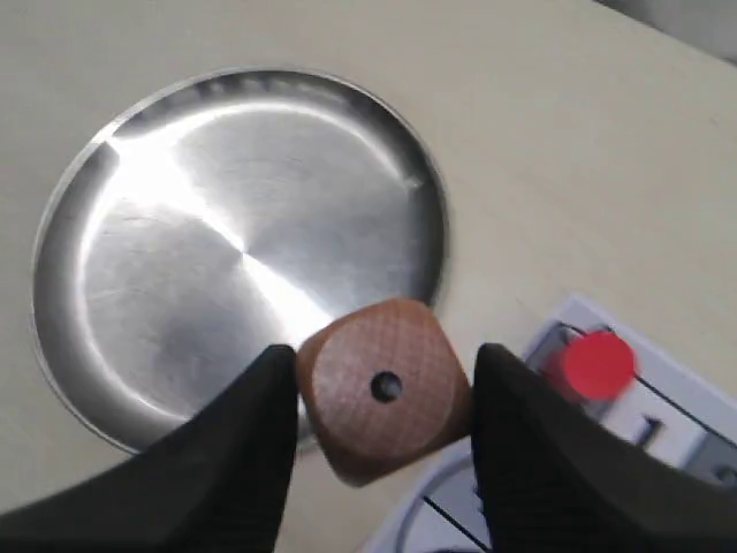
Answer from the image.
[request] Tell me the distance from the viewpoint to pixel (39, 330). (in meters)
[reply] 0.346 metres
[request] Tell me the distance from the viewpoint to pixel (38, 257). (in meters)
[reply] 0.358 metres
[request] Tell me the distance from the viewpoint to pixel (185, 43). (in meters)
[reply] 0.415 metres
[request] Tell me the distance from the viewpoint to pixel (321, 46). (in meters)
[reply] 0.403 metres
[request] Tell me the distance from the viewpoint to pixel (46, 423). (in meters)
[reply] 0.343 metres
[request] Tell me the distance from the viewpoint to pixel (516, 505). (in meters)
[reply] 0.087 metres
